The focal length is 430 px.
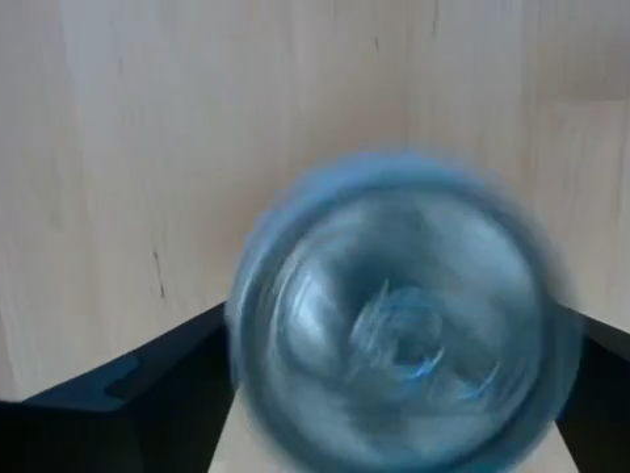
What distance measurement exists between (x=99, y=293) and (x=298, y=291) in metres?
0.145

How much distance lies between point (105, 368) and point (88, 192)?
140mm

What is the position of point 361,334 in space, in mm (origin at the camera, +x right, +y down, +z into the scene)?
(10, 20, 87)

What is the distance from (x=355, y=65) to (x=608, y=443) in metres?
0.152

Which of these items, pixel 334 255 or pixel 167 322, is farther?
pixel 167 322

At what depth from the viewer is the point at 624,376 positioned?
6.7 cm

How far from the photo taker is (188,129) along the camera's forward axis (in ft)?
0.595

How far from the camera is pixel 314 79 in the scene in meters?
0.175

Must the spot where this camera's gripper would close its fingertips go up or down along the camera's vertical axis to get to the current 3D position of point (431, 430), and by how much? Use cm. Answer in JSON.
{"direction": "down", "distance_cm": 1.8}

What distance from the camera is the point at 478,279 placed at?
3.36 inches

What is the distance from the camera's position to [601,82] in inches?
6.73

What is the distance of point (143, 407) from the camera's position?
0.206 ft

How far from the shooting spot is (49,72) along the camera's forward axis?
0.588 feet

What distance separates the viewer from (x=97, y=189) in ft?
0.615

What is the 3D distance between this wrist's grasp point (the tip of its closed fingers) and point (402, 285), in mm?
24

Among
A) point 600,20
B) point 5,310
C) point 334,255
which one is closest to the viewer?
point 334,255

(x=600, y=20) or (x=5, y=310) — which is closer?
(x=600, y=20)

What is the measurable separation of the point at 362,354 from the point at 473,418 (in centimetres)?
2.5

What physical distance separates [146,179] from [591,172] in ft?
0.632

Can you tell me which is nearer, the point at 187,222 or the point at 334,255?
the point at 334,255

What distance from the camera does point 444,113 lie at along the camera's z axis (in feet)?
0.577

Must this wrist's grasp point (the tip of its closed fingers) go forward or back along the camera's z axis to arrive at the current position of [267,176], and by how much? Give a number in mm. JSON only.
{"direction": "forward", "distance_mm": 75}

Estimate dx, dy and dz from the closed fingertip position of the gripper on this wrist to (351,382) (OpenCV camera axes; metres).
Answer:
(-0.009, 0.010, -0.022)

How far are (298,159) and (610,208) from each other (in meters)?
0.140

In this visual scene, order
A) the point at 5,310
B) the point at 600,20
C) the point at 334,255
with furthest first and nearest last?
the point at 5,310 → the point at 600,20 → the point at 334,255

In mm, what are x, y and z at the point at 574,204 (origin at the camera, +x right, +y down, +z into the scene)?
(115, -14, 180)

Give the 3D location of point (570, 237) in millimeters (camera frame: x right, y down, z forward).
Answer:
(115, 0, 183)
